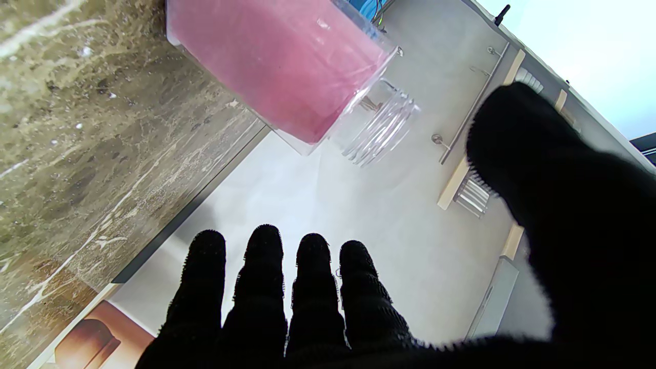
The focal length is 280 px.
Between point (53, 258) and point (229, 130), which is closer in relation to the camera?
point (53, 258)

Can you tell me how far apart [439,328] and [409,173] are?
359mm

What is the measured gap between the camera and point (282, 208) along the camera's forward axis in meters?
0.61

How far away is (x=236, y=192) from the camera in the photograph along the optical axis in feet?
1.92

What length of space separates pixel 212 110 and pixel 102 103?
0.447 feet

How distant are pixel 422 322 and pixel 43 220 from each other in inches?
25.90

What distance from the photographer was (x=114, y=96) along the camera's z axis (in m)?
0.16

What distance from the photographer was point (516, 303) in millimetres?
654

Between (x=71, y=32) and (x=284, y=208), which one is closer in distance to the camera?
(x=71, y=32)

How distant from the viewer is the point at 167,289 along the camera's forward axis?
50.5cm

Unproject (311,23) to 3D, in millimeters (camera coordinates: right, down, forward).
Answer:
(-3, -71, 124)

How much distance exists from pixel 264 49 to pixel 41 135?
0.12 meters

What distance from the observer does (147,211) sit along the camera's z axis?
0.34 metres

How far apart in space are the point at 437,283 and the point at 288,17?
668 mm

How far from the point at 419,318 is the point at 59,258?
62.9 cm

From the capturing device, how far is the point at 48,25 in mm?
103

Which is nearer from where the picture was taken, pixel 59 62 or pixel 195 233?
pixel 59 62

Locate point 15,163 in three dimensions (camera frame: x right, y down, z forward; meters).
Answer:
(-0.150, -0.010, 0.135)

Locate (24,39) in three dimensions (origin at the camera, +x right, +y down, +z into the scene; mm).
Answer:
(-108, -53, 100)

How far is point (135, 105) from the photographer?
0.18 m

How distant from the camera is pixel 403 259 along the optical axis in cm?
64.2

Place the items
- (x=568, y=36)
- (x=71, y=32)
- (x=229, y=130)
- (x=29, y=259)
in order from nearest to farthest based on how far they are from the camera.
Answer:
(x=71, y=32) → (x=29, y=259) → (x=229, y=130) → (x=568, y=36)

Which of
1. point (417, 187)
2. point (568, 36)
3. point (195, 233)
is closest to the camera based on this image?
point (195, 233)
